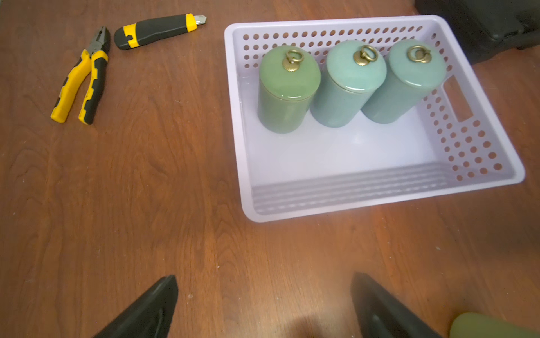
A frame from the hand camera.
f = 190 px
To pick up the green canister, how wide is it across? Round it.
3 inches
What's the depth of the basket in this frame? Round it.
8 inches
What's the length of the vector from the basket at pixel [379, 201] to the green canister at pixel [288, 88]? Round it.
6 inches
